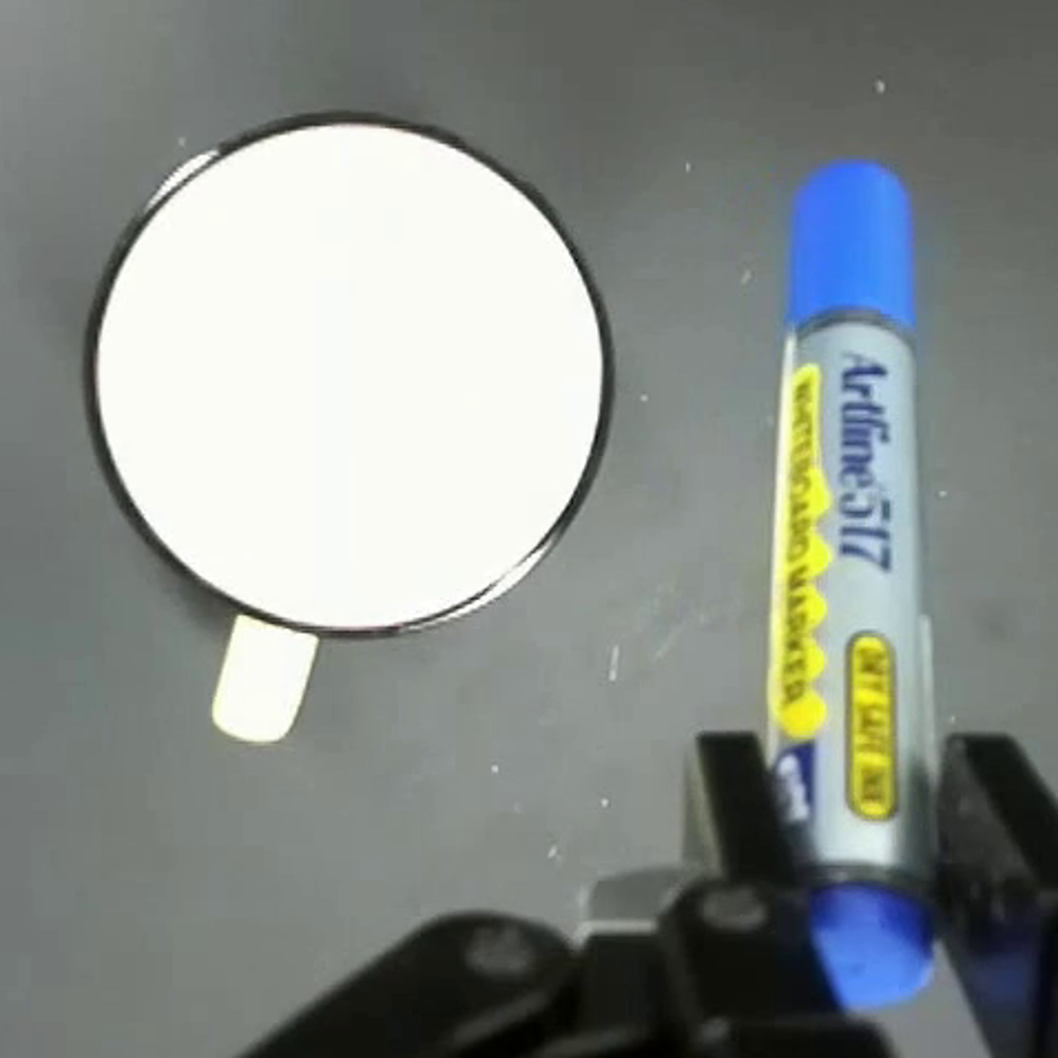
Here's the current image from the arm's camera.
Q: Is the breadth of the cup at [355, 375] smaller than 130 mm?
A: yep
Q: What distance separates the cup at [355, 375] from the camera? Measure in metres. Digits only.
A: 0.292
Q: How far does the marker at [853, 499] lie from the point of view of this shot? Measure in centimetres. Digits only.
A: 20.0
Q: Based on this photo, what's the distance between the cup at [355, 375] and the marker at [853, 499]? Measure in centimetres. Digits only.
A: 12.2
